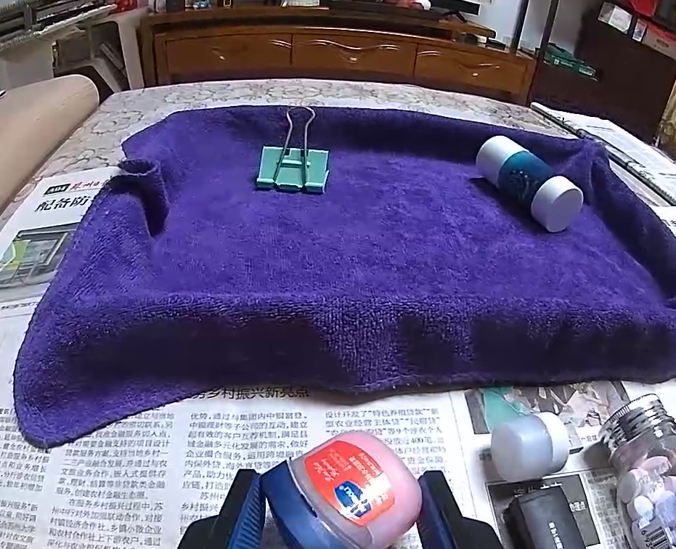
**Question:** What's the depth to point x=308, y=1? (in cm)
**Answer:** 173.5

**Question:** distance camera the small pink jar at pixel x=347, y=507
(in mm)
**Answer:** 96

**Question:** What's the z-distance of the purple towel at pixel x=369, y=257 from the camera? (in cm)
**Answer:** 22.6

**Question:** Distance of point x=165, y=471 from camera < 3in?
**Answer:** No

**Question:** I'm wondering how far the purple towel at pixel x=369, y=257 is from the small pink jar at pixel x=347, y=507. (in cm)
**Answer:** 14.5

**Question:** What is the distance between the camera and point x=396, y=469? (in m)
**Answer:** 0.106

